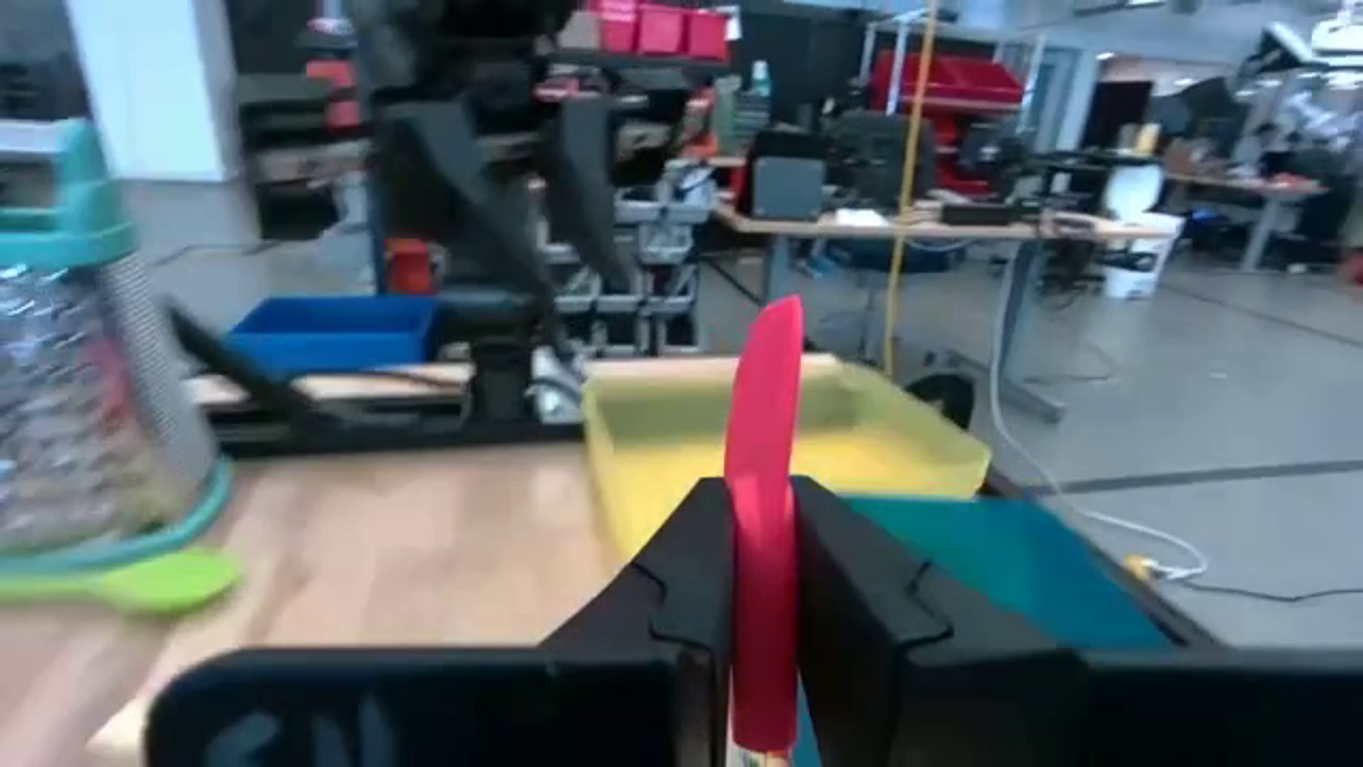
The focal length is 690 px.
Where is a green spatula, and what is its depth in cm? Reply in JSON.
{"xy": [173, 582], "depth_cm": 37.6}
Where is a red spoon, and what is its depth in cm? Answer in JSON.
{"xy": [759, 439], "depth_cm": 9.9}
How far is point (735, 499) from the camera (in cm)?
9.5
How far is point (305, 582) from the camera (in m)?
0.402
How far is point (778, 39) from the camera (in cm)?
438.7
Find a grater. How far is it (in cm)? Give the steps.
Pixel: (107, 439)
Opposite edges: (109, 182), (109, 542)
Size in the image = 542 - 182 = 360 px
Actual size: about 20.9 cm
Distance = focal length * actual size / size in the image = 690 * 20.9 / 360 = 40.1 cm
